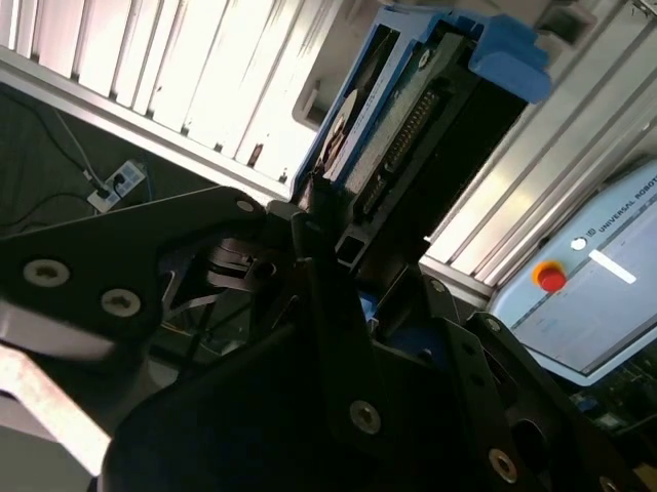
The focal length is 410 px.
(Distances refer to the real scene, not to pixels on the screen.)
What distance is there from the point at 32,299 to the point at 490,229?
509 millimetres

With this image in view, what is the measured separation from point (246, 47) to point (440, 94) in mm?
359

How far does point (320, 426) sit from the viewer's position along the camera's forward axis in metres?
0.07

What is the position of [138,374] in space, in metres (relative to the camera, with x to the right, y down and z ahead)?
(-0.032, 0.022, 0.068)

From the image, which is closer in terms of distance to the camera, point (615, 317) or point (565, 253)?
point (565, 253)

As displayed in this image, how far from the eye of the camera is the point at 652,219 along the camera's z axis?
0.46m

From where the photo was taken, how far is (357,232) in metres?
0.12

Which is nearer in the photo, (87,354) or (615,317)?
(87,354)

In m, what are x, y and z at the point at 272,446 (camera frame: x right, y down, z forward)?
(-0.008, 0.031, 0.061)

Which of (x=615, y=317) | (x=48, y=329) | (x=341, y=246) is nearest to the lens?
(x=48, y=329)

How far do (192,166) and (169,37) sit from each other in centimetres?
13.4

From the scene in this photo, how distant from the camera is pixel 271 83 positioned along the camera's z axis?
42.2 centimetres

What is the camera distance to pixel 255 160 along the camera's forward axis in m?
0.47

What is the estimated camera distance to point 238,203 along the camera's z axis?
4.34 inches

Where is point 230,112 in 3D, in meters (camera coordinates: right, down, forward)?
(-0.104, -0.143, 0.438)

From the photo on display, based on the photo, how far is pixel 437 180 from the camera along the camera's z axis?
109mm

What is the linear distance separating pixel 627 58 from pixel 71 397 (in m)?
0.52

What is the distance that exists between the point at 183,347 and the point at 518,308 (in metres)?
1.36

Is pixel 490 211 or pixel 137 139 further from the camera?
pixel 490 211

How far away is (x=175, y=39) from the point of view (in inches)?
15.82

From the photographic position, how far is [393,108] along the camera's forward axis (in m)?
0.12

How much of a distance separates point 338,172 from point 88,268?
0.10 meters

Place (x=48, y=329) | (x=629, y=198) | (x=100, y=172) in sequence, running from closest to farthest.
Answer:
(x=48, y=329), (x=629, y=198), (x=100, y=172)
